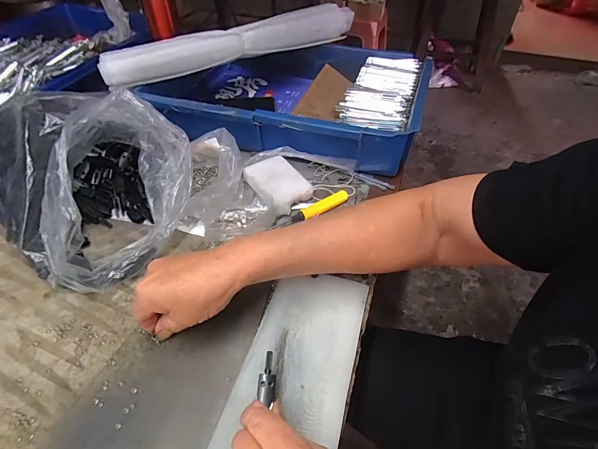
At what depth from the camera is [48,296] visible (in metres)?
0.36

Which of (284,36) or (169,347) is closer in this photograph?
(169,347)

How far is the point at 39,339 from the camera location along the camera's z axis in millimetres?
332

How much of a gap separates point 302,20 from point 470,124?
4.458ft

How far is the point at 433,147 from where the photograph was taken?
59.88 inches

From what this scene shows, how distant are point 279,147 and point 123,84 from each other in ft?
0.82

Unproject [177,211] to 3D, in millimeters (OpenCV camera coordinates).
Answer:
(-138, -15, 396)

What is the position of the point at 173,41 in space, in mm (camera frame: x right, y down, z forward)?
(-185, -274, 518)

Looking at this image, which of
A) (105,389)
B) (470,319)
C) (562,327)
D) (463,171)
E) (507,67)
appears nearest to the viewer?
(562,327)

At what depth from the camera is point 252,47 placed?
1.826ft

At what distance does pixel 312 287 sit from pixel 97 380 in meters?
0.21

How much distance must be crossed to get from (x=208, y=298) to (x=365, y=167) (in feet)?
0.97

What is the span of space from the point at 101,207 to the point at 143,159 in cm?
7.8

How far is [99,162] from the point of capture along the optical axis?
0.48 metres

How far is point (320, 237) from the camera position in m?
0.30

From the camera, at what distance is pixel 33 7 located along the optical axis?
1.72 meters

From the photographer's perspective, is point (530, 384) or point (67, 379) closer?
point (530, 384)

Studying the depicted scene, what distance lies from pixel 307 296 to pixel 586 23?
277.9cm

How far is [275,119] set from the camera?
0.45 meters

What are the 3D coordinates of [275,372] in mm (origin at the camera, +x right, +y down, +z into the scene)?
(-19, 128, 297)

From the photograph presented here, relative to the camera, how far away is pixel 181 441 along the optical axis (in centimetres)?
27.2

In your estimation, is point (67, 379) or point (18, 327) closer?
point (67, 379)

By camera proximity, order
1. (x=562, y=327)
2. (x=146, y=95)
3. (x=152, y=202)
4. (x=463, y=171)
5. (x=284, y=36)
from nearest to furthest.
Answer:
(x=562, y=327), (x=152, y=202), (x=146, y=95), (x=284, y=36), (x=463, y=171)
